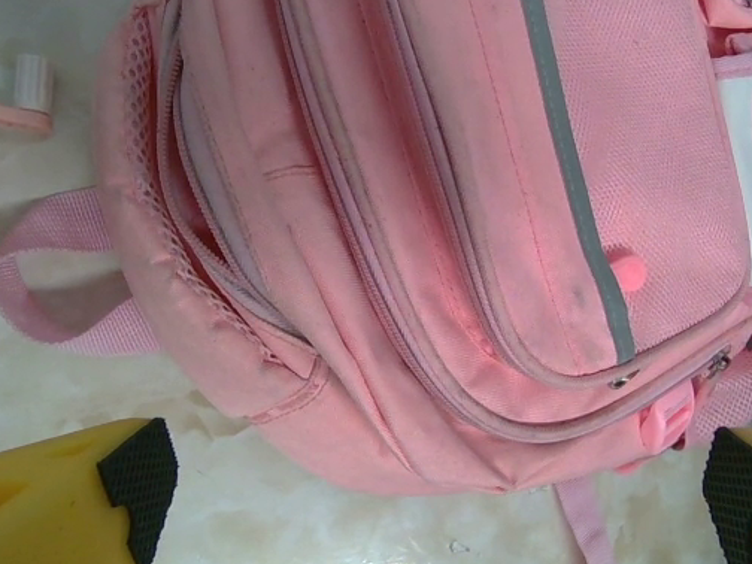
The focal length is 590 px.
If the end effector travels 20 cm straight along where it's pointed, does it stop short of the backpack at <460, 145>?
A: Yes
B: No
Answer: B
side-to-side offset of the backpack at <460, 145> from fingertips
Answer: right by 0.6 cm
